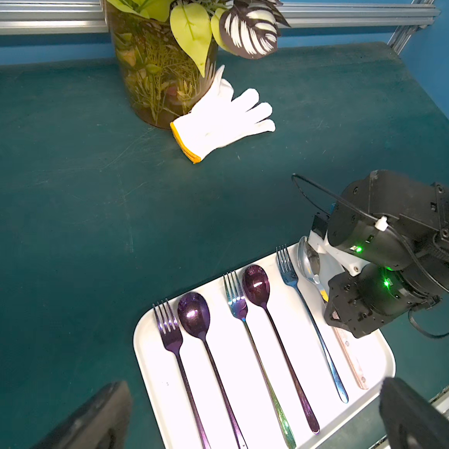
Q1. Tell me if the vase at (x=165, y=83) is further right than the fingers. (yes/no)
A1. No

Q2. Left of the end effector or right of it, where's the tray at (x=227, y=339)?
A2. Left

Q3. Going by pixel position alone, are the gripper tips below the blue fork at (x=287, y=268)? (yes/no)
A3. Yes

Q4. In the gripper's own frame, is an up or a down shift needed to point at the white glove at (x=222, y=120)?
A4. Up

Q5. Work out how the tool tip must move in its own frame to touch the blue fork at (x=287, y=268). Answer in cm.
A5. 4.7 cm right, 13.0 cm down, 26.0 cm forward

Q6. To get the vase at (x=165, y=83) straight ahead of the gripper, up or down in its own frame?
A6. Up

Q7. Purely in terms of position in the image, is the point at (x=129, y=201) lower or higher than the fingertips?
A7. Higher

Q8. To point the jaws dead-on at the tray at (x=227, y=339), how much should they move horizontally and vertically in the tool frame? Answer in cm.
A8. 3.5 cm left, 17.6 cm down

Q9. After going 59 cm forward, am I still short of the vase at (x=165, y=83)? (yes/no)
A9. No

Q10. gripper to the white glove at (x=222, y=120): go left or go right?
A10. Left

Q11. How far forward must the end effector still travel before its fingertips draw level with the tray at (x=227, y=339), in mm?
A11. ~179 mm

